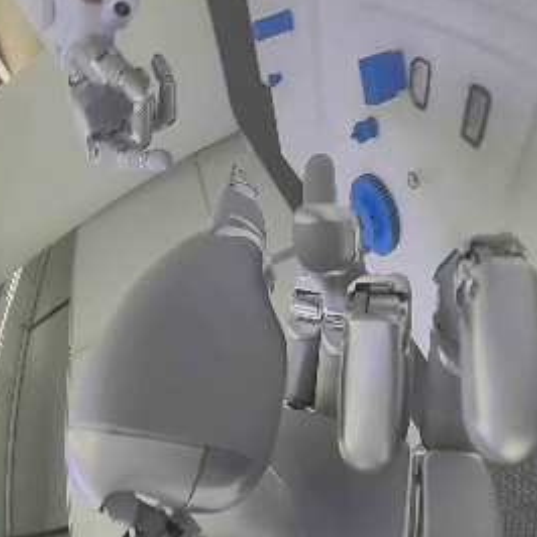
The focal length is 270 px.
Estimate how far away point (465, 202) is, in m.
0.127
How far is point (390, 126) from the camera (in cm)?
17.0
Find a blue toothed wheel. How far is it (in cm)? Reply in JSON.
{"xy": [372, 202], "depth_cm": 20.4}
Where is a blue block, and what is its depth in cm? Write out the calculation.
Location: (382, 75)
Opposite edges: (379, 55), (388, 100)
Size in pixels = √((388 − 379)² + (100 − 55)²) = 46 px
Physical size ≈ 2.2 cm
Distance = focal length × physical size / size in pixels = 270 × 2.2 / 46 = 12.9 cm
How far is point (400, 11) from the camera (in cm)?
11.9
